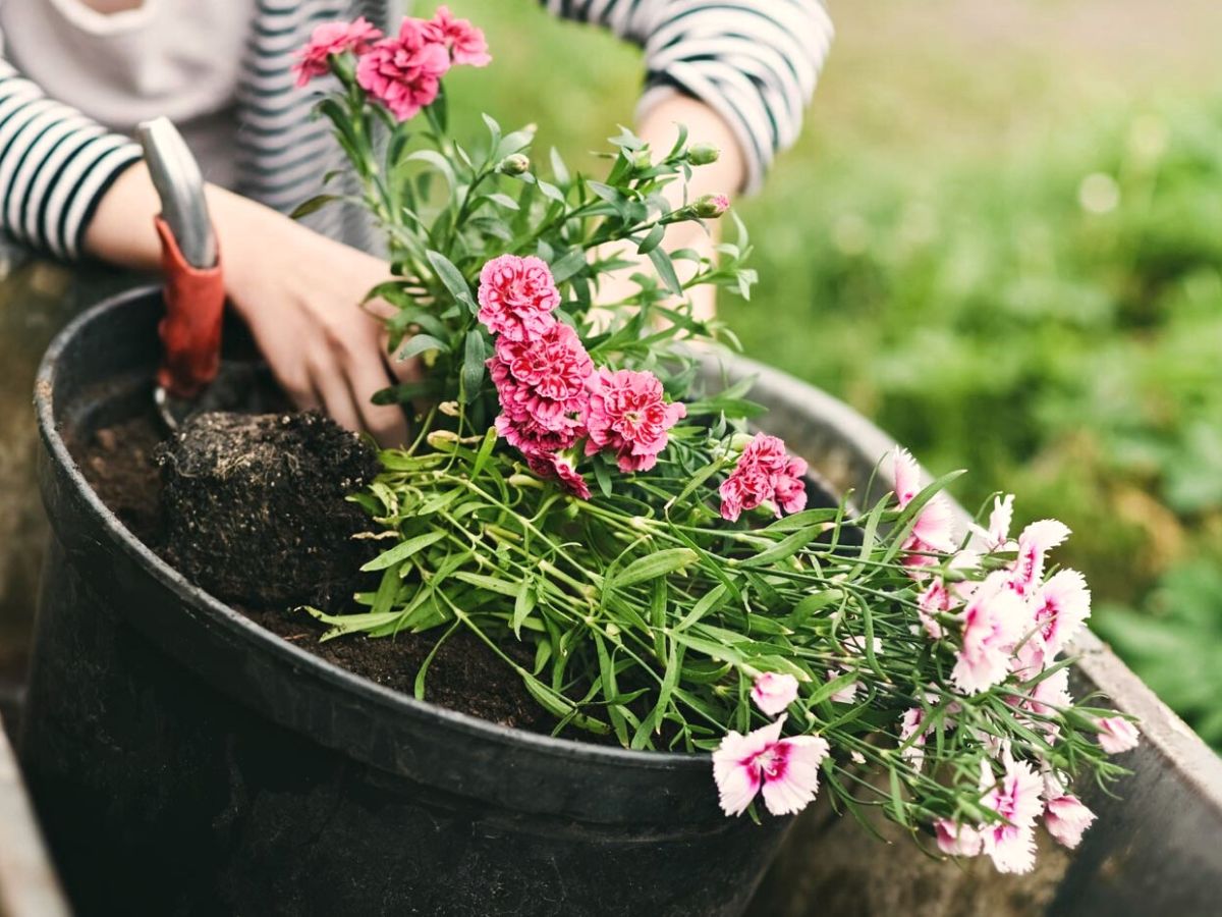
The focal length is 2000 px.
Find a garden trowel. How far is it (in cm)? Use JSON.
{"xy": [183, 274], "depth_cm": 103.4}
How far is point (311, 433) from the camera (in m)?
0.960
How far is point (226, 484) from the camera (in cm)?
93.2
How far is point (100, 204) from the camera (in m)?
1.101
